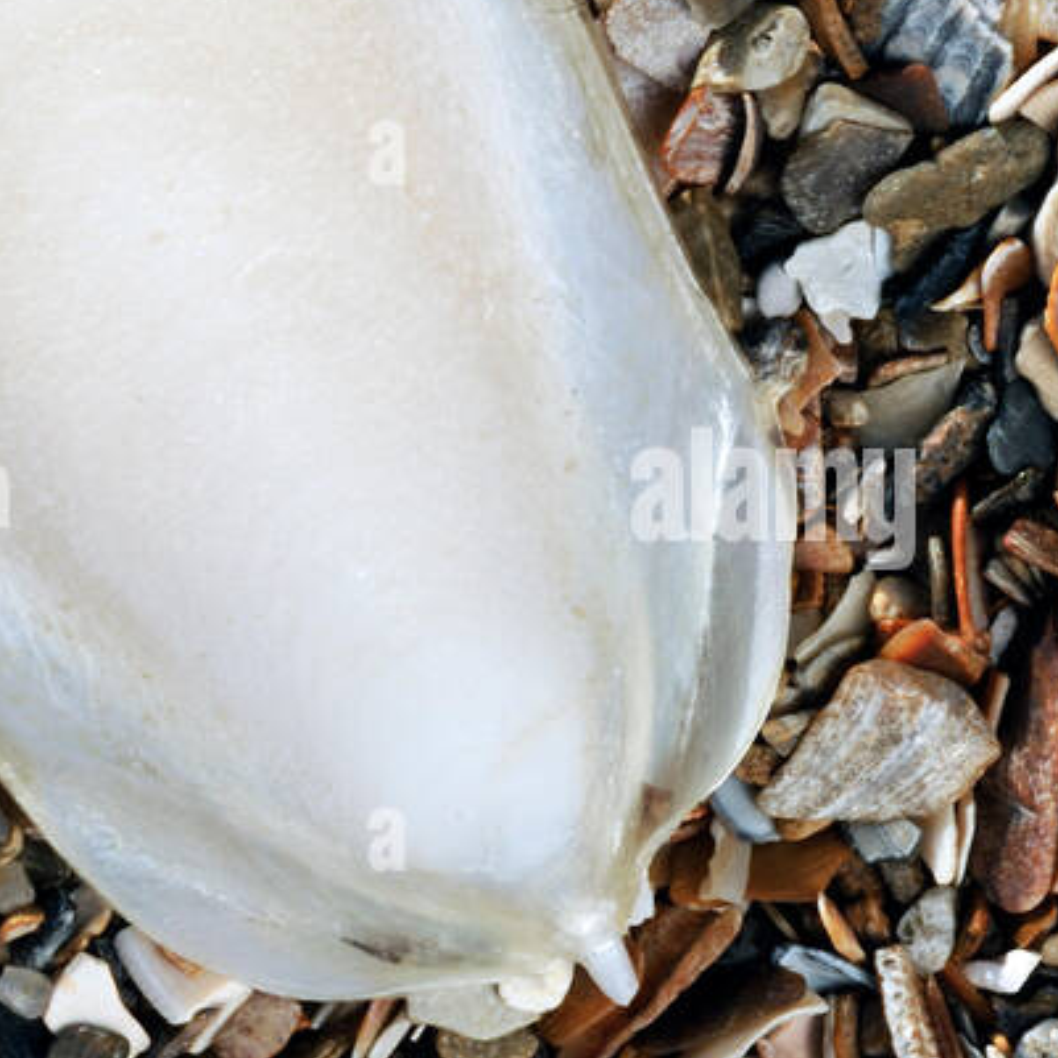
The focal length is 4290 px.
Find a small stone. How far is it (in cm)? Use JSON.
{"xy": [882, 747], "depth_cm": 27.5}
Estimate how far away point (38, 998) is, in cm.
27.4
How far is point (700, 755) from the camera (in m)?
0.270
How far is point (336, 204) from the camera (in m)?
0.272
